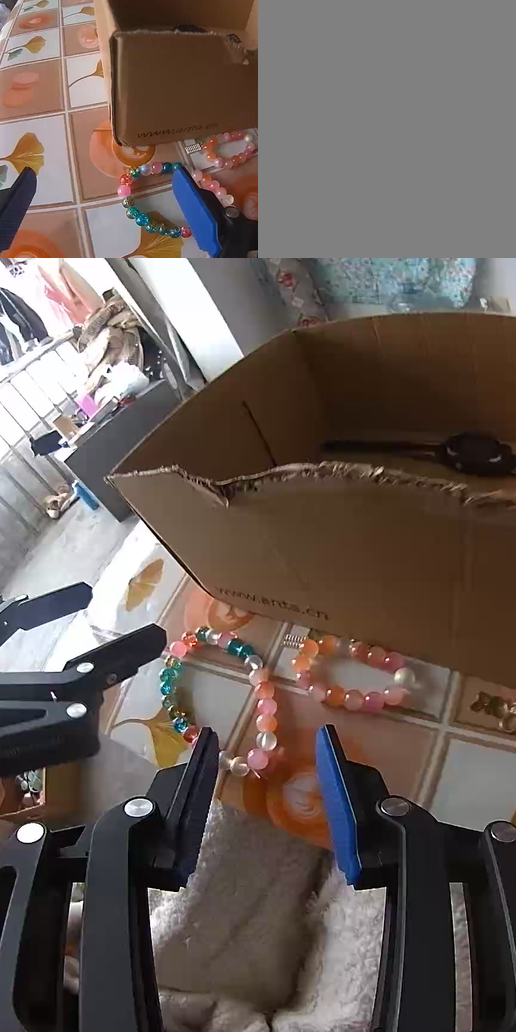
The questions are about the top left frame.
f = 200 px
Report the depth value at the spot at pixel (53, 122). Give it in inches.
Its depth is about 7.5 inches.
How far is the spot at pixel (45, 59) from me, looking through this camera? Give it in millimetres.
It's 246 millimetres away.
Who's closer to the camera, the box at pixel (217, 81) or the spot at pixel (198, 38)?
The spot at pixel (198, 38) is closer to the camera.
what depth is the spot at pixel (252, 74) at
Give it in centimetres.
12.0 centimetres, roughly.
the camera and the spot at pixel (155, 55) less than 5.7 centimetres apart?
no
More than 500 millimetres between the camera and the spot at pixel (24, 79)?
no
